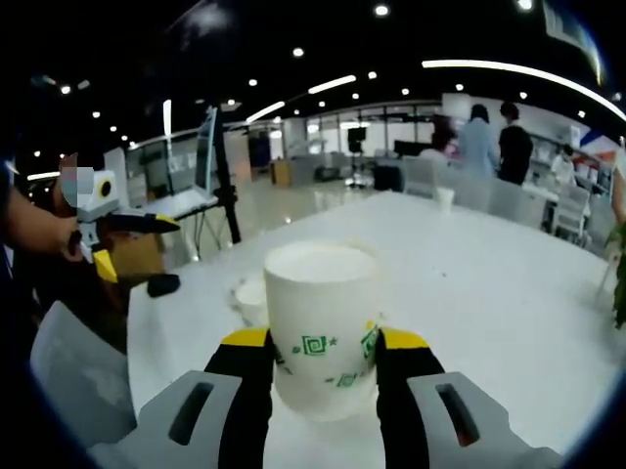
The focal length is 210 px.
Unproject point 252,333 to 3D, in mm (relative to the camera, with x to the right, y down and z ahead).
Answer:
(-34, 47, 91)

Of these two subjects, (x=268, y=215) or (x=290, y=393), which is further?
(x=268, y=215)

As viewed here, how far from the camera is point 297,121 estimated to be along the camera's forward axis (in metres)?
5.715

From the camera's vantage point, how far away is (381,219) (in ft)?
2.297

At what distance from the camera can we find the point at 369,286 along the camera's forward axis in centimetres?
8.1

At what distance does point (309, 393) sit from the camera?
0.285ft

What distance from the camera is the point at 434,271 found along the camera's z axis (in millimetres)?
404

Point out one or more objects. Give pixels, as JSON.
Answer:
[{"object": "round white table", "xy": [509, 293]}]

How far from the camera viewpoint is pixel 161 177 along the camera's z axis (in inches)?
188.09

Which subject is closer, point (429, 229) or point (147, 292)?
point (147, 292)

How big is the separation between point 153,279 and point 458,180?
4.085 ft

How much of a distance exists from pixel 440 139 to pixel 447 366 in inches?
117.46

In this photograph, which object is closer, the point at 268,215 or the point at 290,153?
the point at 268,215

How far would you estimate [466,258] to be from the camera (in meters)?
0.432

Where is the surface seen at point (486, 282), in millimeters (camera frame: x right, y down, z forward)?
(352, 96, 335)

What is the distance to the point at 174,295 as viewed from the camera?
0.361 m

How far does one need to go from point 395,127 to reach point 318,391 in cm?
653.5

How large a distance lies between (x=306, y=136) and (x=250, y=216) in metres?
3.666
